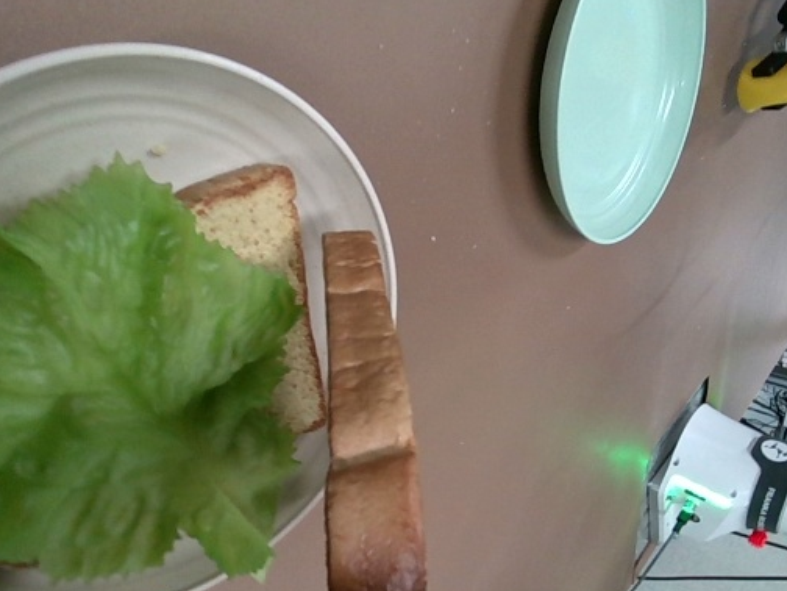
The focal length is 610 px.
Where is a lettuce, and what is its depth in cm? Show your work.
Pixel: (89, 376)
Endpoints: (110, 163), (110, 576)
Apparent span = 576 - 163 = 413 px
Physical span ~ 12.4 cm
Distance from the camera = focal length * physical span / apparent span = 610 * 12.4 / 413 = 18.3 cm
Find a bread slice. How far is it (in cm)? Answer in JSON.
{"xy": [267, 250], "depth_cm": 23.1}
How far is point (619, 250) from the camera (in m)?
0.51
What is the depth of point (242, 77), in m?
0.20
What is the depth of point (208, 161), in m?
0.22
